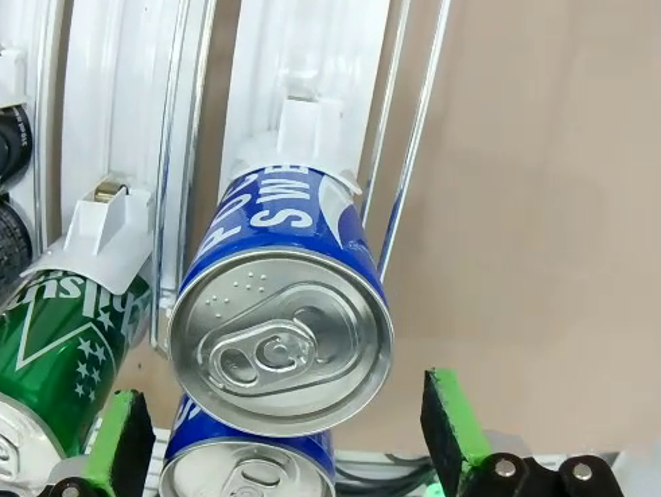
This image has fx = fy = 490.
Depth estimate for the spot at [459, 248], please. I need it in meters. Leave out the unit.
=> 0.256
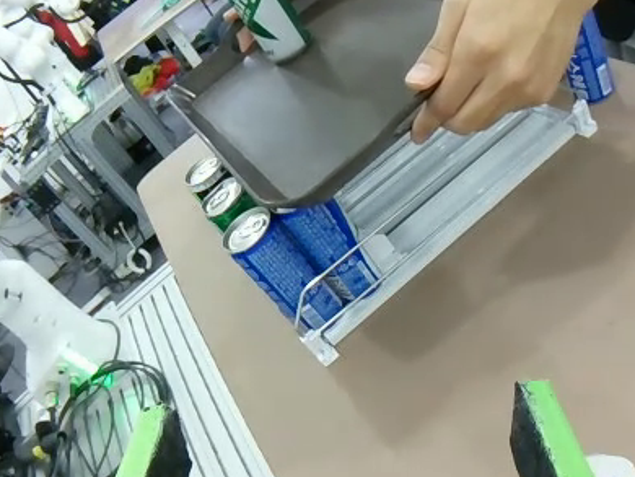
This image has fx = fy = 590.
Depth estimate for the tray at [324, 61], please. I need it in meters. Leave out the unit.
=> 0.600
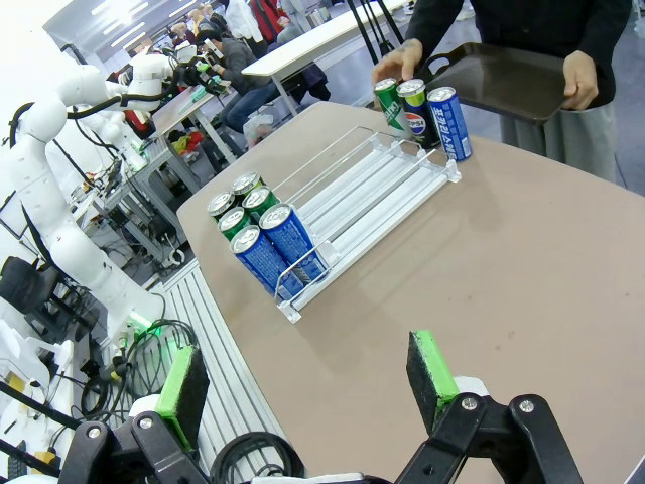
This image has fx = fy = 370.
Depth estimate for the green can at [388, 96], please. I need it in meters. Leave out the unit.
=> 0.678
